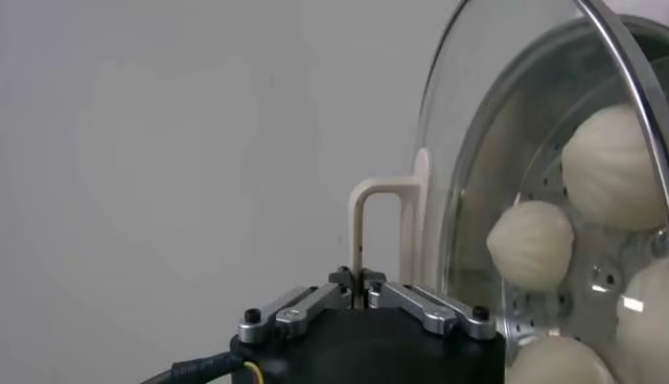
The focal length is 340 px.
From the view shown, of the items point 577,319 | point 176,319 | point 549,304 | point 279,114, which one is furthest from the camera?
point 176,319

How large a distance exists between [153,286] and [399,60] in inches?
20.61

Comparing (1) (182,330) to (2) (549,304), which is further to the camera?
(1) (182,330)

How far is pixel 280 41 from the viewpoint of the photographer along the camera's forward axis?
0.499 metres

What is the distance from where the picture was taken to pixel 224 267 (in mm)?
553

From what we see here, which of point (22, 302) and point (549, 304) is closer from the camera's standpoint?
point (549, 304)

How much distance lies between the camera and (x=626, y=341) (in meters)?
0.167

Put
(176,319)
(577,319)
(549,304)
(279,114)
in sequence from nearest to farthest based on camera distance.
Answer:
(577,319) → (549,304) → (279,114) → (176,319)

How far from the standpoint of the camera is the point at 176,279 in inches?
21.83

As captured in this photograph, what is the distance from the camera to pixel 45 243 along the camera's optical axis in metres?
0.540

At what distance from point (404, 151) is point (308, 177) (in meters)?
0.150

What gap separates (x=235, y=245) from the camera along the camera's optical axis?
1.796 ft

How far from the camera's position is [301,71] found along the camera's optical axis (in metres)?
0.501

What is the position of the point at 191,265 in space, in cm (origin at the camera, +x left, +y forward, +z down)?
(23.5, 55.2, 11.3)

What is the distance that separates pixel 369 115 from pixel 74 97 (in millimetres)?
447

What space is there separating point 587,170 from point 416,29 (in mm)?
356

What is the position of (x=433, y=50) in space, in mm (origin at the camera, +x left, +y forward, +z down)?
(-138, 493, -209)

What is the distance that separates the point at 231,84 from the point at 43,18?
29.3 cm

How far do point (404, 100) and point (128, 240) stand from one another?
48.1 cm

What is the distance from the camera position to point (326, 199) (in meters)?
0.529

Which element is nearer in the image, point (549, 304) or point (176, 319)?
point (549, 304)

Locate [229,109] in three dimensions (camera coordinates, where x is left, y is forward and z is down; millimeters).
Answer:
(163, 515, -130)

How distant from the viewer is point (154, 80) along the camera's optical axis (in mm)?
513
